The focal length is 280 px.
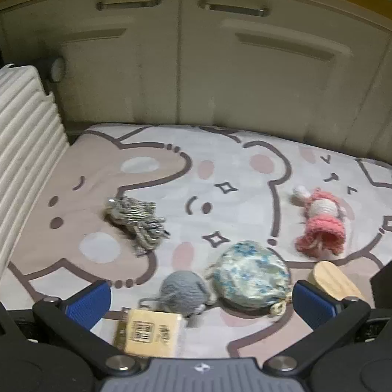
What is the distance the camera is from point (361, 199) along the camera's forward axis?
434 mm

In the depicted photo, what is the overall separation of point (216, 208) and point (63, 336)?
348mm

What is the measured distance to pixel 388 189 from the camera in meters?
0.454

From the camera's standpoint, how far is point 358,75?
1.143ft

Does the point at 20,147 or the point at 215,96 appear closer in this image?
the point at 20,147

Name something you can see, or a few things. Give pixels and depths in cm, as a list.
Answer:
- blue floral pouch [252, 274]: 30.9 cm
- tan tag [151, 333]: 24.9 cm
- pink crochet doll [322, 224]: 32.3 cm
- wooden oval block [337, 282]: 30.8 cm
- grey knit ball [183, 291]: 27.0 cm
- cartoon mat [165, 178]: 43.4 cm

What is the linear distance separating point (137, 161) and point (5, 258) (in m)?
0.276

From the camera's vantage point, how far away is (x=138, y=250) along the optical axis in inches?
13.88

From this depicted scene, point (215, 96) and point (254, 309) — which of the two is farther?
point (215, 96)

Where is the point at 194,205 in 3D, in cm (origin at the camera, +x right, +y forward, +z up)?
(-0.2, 40.4, -1.4)

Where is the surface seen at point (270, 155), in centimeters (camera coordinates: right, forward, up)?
(13.5, 47.6, 7.4)

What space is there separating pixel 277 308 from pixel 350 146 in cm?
34.5

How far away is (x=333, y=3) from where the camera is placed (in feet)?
0.895

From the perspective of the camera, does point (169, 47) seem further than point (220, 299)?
Yes

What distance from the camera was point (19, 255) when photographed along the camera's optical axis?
0.342m

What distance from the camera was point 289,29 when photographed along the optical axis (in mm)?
339

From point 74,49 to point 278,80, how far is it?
0.351 metres

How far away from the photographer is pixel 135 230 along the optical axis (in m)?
0.347
